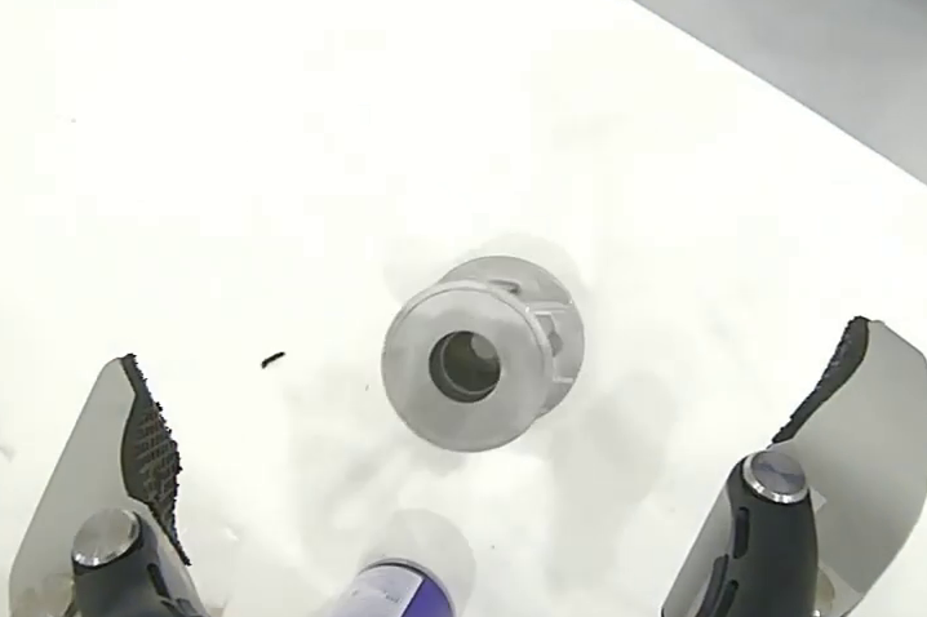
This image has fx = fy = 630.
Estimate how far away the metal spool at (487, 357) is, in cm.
15.8
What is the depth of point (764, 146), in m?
0.197
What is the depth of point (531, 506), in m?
0.223
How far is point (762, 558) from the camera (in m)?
0.077
